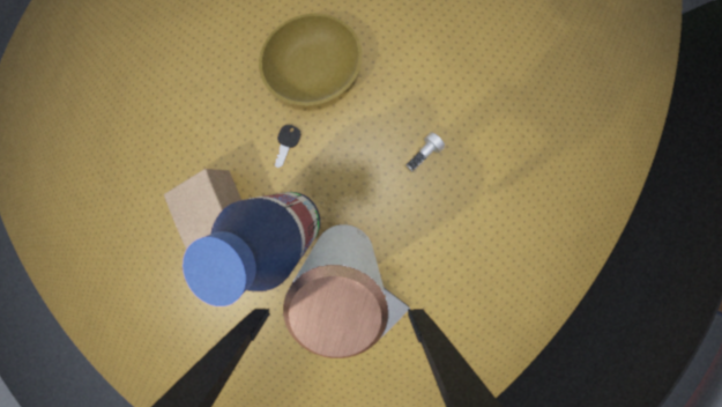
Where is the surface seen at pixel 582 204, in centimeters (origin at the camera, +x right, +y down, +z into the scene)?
(25.8, 0.1, 26.7)

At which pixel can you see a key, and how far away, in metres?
[287, 141], 0.252 metres

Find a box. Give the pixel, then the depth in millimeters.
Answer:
(200, 202), 209 millimeters

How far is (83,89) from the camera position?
0.790 ft

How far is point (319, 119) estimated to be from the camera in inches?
10.02

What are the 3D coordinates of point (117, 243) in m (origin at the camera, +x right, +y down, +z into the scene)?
(-0.294, 0.048, 0.259)

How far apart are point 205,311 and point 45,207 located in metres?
0.334

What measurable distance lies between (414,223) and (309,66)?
17.7 centimetres

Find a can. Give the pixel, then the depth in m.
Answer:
(337, 296), 0.130 m

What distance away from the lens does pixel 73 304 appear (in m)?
0.264

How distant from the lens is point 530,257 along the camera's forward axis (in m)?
0.270

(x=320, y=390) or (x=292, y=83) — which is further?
(x=320, y=390)

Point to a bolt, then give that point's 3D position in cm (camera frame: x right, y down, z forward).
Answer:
(426, 150), at (5.7, -4.6, 24.4)

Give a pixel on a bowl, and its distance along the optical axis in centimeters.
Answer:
(310,59), 24.6 centimeters

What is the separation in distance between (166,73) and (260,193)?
0.180 m

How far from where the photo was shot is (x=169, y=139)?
0.252 metres

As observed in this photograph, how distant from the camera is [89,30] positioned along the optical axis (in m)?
0.233

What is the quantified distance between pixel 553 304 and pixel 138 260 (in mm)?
491

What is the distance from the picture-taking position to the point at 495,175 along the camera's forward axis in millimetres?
262

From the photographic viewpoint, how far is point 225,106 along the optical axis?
0.251 meters

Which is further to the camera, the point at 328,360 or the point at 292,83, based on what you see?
the point at 328,360

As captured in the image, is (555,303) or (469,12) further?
(555,303)

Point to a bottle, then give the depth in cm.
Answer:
(267, 239), 13.3 cm
